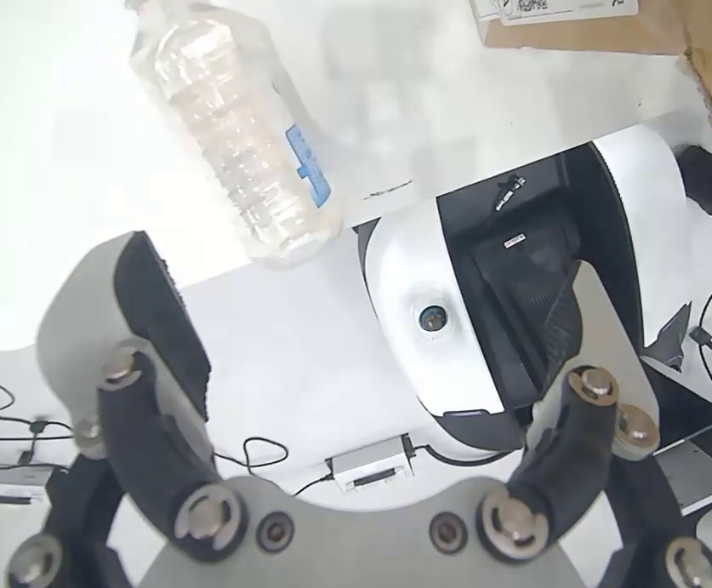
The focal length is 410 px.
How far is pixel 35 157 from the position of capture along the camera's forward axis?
248 millimetres

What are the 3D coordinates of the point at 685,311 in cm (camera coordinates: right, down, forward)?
(67.5, 4.0, 79.9)

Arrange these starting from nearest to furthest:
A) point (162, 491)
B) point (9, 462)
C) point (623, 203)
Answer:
point (162, 491) < point (623, 203) < point (9, 462)

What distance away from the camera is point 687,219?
27.41 inches

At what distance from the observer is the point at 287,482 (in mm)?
1406

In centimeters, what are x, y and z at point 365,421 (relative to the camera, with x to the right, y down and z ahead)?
(3.0, 39.6, 131.5)

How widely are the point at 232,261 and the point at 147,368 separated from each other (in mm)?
231

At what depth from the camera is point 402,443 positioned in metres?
1.39

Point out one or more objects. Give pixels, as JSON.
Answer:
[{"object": "clear water bottle", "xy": [221, 109]}]

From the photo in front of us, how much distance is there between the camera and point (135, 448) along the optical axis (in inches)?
2.93

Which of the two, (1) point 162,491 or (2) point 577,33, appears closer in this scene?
(1) point 162,491

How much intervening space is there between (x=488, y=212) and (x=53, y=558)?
0.75m

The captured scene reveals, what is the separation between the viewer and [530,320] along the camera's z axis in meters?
0.76

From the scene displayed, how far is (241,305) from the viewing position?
1.05 m

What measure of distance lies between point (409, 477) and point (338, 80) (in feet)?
4.75

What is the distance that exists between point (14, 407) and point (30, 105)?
1.22 m

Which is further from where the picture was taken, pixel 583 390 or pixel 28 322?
pixel 28 322

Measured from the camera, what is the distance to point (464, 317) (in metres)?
0.70
